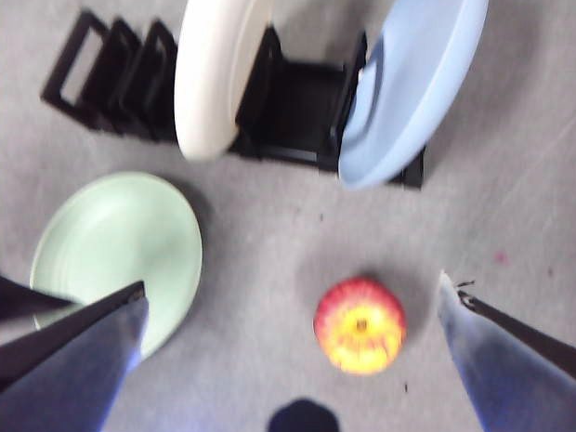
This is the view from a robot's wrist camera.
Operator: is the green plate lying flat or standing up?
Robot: it's lying flat on the surface.
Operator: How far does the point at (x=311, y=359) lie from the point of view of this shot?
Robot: ~368 mm.
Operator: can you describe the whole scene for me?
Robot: a black rack sits at the top of a grey surface, with a cream plate and a light blue plate standing in it. below it, a pale green plate is on the left and a red and yellow apple is nearer the middle. parts of the gripper poke in at the left and right edges.
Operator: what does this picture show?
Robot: a gripper's view looking down at a grey surface with an apple, a pale green plate and a black rack holding other plates.
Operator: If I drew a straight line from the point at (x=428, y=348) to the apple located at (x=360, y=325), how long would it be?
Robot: ~78 mm.
